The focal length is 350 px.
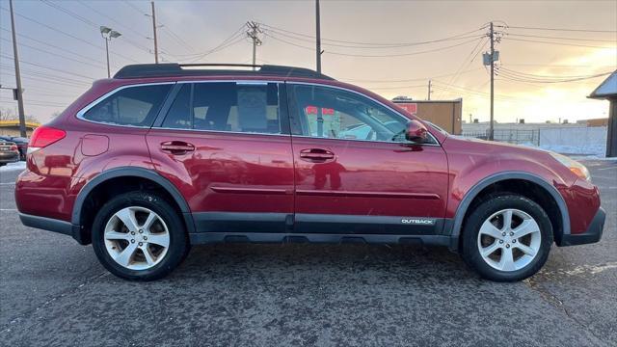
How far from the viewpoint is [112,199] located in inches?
121

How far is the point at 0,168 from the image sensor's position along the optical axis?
1381cm

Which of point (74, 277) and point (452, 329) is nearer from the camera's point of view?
point (452, 329)

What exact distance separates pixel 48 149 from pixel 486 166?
12.5 ft

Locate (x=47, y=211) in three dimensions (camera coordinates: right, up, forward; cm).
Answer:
(-231, -34, 307)

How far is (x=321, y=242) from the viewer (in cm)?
310

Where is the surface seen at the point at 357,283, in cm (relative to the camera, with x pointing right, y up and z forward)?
(42, -96, 302)

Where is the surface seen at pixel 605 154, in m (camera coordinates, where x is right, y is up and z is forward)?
(16.03, 1.01, 18.64)

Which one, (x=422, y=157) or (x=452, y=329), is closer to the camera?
(x=452, y=329)

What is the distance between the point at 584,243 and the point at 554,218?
317 millimetres

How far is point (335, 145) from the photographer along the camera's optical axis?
298 cm

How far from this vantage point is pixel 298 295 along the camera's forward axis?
111 inches

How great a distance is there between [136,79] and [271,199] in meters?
1.68

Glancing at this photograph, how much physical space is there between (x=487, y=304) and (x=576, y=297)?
79 centimetres

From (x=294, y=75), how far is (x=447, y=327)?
242 cm

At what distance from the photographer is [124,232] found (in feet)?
10.2

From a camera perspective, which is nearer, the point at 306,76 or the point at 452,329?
the point at 452,329

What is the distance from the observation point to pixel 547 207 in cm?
319

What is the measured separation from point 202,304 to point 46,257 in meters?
2.22

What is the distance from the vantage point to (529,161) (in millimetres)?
3061

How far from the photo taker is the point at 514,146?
3.22m
